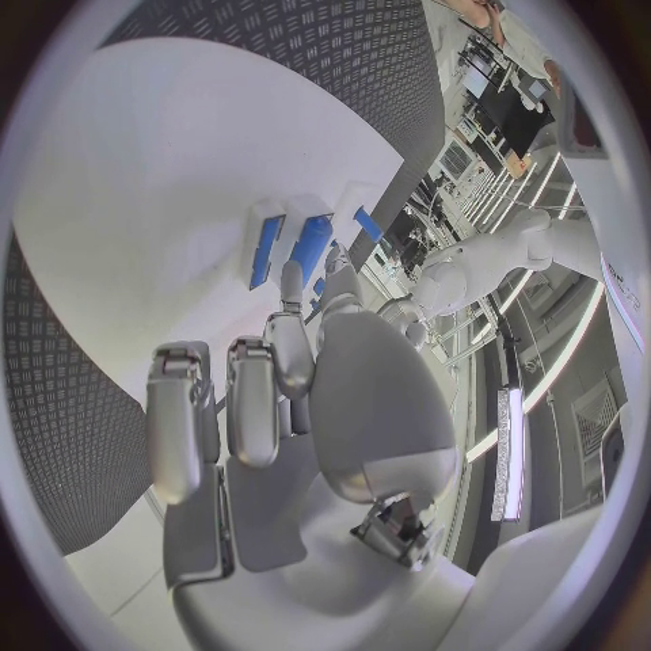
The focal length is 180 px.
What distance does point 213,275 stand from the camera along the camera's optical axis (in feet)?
0.357

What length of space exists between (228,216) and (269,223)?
0.024 meters

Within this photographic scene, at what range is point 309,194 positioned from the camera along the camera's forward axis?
0.436 ft

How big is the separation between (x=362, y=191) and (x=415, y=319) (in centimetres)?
24.5

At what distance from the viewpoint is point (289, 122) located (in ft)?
0.241

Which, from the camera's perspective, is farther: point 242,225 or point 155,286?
point 242,225

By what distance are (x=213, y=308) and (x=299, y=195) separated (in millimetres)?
96

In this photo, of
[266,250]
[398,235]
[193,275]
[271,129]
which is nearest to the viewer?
[271,129]

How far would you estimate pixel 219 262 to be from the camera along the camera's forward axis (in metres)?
0.105

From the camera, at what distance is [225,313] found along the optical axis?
151 millimetres

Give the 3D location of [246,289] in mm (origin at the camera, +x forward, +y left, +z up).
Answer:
(154, 65, 25)

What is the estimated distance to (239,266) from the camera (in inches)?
4.94

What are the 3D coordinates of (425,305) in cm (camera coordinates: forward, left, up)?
(33.9, -21.8, 3.1)

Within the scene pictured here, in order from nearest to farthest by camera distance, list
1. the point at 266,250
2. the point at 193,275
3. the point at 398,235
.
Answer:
the point at 193,275, the point at 266,250, the point at 398,235

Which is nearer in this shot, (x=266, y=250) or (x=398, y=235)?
(x=266, y=250)

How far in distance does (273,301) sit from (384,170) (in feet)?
0.693

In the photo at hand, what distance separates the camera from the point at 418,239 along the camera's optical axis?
5.083 ft

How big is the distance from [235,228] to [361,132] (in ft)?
0.401

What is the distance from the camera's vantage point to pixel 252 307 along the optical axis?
0.189 metres

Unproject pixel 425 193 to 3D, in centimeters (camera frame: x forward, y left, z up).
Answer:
(65.2, -47.0, 46.7)

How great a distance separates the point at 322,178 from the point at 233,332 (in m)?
0.152

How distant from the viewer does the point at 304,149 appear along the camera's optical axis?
95 mm

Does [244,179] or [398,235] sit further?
[398,235]
